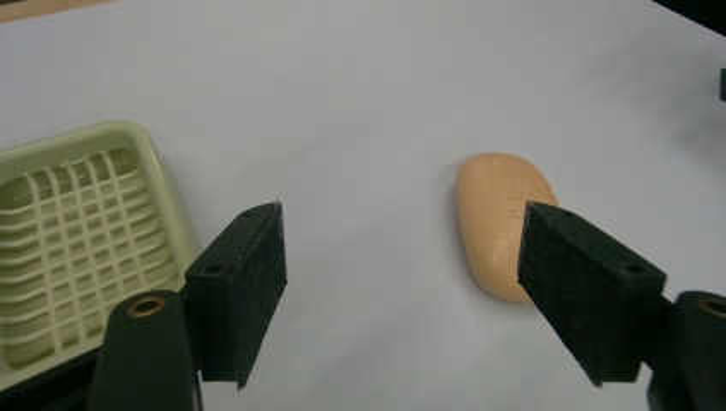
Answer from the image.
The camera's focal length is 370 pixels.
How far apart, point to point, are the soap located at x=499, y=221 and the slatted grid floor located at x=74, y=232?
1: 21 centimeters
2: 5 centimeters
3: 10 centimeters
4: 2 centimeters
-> 1
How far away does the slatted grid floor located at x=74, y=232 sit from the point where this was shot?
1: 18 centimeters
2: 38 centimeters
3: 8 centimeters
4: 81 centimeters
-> 1
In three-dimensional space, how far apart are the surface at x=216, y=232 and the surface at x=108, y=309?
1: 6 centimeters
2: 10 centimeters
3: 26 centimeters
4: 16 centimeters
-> 1
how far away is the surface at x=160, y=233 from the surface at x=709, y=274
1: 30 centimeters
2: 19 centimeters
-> 1
